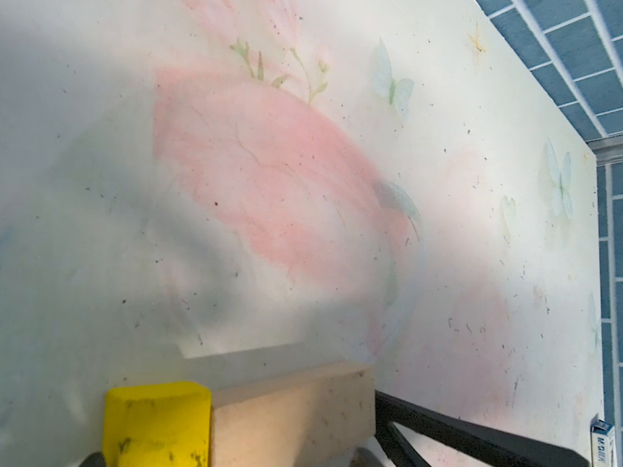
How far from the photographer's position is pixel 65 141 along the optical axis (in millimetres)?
90

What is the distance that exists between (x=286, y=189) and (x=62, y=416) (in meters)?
0.112

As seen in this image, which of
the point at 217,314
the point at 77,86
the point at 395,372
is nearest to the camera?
the point at 77,86

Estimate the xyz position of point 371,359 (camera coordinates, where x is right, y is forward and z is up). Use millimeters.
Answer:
(28, 194, -61)

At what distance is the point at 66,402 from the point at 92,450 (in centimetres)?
1.6

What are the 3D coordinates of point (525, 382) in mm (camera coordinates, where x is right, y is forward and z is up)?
(189, 375, -129)

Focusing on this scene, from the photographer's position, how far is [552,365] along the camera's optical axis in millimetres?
444

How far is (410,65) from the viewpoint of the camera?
9.92 inches

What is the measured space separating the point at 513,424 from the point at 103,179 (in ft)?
1.237

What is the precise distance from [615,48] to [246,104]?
1.625 ft

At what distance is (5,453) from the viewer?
0.072 m

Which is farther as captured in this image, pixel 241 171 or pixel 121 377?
pixel 241 171

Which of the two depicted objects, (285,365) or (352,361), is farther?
(352,361)

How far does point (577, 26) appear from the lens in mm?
434

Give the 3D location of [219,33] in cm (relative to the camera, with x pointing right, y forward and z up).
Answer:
(-3.6, 13.5, 7.1)

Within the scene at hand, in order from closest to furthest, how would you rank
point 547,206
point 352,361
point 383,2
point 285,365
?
point 285,365 < point 352,361 < point 383,2 < point 547,206

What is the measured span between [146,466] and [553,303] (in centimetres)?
47.6

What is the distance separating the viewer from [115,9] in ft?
0.342

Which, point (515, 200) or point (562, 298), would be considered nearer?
point (515, 200)

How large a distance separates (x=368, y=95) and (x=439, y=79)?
3.76 inches

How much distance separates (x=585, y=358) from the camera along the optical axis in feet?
1.815

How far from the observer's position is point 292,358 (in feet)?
0.491

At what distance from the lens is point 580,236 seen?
0.575 metres
